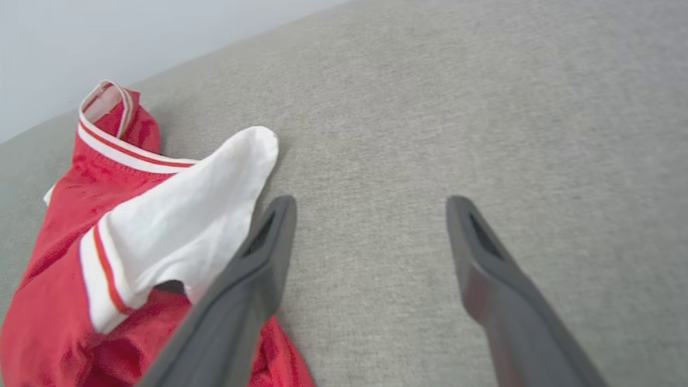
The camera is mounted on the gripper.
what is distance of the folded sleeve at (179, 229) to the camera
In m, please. approx. 0.220 meters
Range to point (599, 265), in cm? approx. 16.1 centimeters
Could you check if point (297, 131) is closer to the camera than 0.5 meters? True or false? true
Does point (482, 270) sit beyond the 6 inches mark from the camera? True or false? false
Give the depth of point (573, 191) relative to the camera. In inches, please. approx. 7.1 inches
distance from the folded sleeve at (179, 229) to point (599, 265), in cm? approx. 21.5 centimeters
